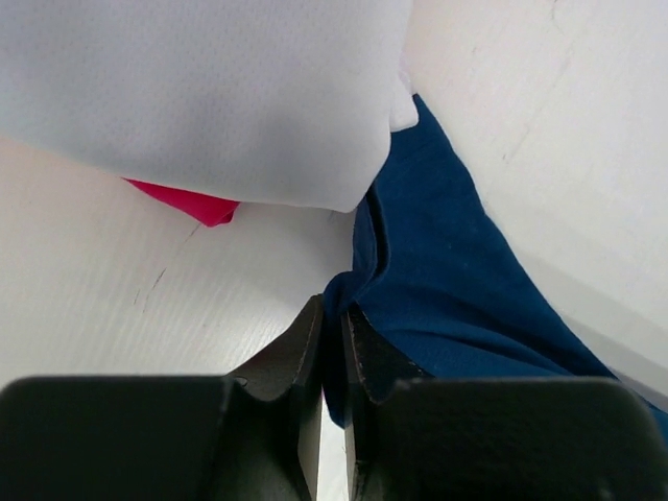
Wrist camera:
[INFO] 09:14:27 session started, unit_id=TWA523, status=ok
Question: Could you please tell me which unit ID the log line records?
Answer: The log line records the unit ID TWA523.

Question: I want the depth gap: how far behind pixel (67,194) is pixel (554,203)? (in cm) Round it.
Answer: 5 cm

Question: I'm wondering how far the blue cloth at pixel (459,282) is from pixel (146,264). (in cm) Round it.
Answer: 15 cm

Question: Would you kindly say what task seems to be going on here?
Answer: The gripper seems to be picking up or moving a piece of cloth.

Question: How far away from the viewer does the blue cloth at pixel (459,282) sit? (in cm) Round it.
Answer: 21 cm

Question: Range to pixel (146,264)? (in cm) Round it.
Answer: 19 cm

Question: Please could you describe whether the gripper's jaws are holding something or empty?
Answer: The jaws are closed on part of the dark blue item.

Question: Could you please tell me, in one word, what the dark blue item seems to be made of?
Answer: Fabric

